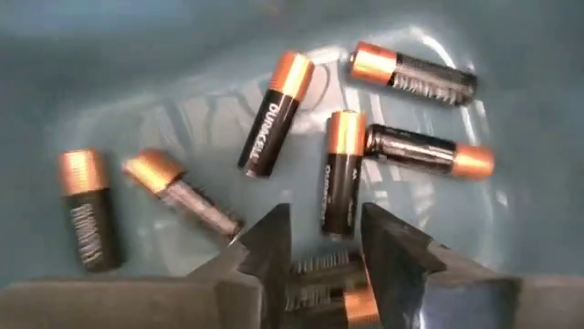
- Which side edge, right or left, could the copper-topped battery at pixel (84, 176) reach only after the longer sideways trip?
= right
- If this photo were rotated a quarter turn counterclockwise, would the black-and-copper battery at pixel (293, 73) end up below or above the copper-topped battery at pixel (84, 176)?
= above
